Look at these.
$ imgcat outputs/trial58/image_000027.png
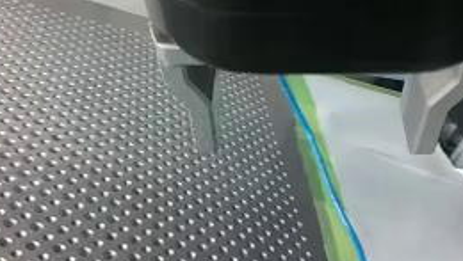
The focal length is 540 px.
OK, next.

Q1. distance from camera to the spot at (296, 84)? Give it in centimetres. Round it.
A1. about 84 cm

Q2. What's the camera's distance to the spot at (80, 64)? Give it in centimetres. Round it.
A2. about 68 cm

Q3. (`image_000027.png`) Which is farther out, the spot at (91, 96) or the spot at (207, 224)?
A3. the spot at (91, 96)

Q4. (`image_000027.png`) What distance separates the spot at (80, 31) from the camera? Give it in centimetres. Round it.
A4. about 75 cm

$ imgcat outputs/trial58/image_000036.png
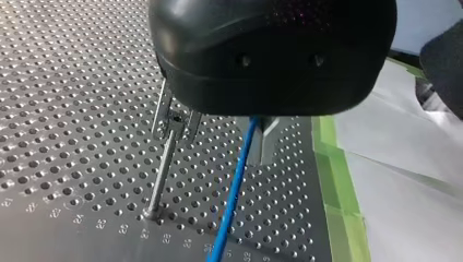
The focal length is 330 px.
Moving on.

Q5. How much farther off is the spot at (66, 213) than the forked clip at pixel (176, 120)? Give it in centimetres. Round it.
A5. about 5 cm

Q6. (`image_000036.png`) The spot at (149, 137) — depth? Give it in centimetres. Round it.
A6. about 39 cm

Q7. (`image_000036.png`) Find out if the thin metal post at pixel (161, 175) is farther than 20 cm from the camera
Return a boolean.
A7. true

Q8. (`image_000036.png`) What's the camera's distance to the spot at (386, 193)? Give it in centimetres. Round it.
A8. about 46 cm

